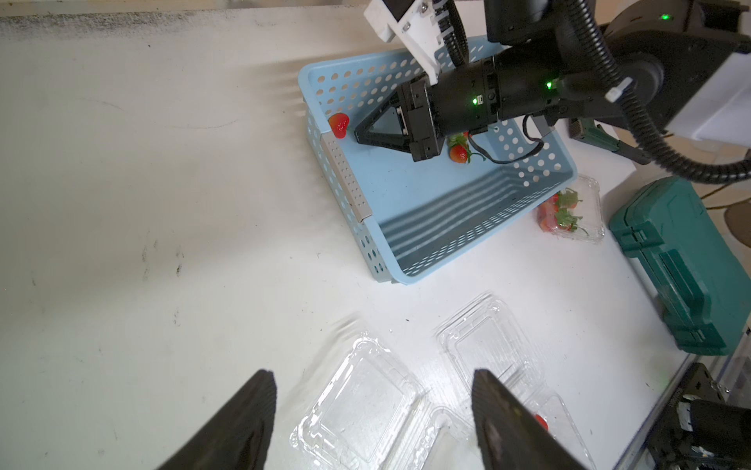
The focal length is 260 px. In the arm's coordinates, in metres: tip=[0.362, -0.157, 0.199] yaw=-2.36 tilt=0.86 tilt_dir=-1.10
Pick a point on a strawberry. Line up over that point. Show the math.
Strawberry: pixel (340, 120)
Going straight down, the gripper lands at: (312, 351)
Gap right in the image ≈ 0.011 m
Gap up in the image ≈ 0.241 m
Image right, in the arm's axes = (cos(yaw), sin(yaw)) = (cos(-2.36), sin(-2.36)) = (-0.710, -0.704)
Image up, in the arm's axes = (-sin(yaw), cos(yaw)) = (0.704, -0.710)
Move = gap right * image right + gap up * image up = 0.011 * (-0.710, -0.704) + 0.241 * (0.704, -0.710) = (0.162, -0.179) m
New position = tip + move = (0.362, -0.157) + (0.162, -0.179) = (0.524, -0.336) m
Length of the move = sqrt(0.162^2 + (-0.179)^2) = 0.241 m
Lined up to begin with (within 0.02 m)? 0.241 >= 0.02, so no
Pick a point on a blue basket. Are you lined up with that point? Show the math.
Blue basket: pixel (421, 211)
Going straight down, the gripper lands at: (312, 351)
Gap right in the image ≈ 0.125 m
Gap up in the image ≈ 0.154 m
Image right, in the arm's axes = (cos(yaw), sin(yaw)) = (cos(-2.36), sin(-2.36)) = (-0.710, -0.704)
Image up, in the arm's axes = (-sin(yaw), cos(yaw)) = (0.704, -0.710)
Move = gap right * image right + gap up * image up = 0.125 * (-0.710, -0.704) + 0.154 * (0.704, -0.710) = (0.020, -0.197) m
New position = tip + move = (0.362, -0.157) + (0.020, -0.197) = (0.382, -0.354) m
Length of the move = sqrt(0.020^2 + (-0.197)^2) = 0.198 m
Lined up (within 0.02 m)? 0.198 >= 0.02, so no
